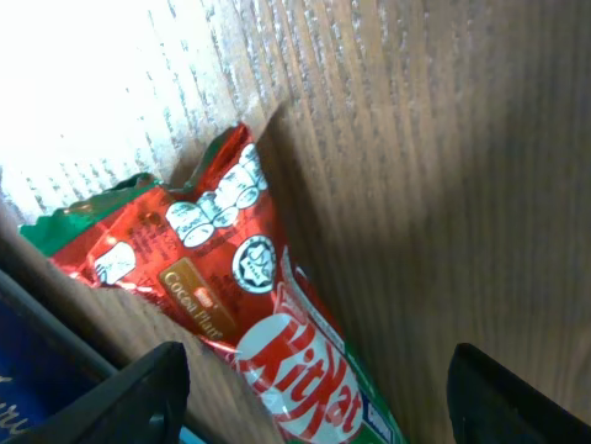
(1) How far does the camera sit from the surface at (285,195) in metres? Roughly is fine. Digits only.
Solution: 0.09
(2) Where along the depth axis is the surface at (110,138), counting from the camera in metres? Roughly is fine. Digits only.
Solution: 0.08
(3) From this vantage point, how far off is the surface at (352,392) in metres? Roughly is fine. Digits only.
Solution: 0.09
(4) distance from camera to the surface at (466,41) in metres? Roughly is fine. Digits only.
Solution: 0.07
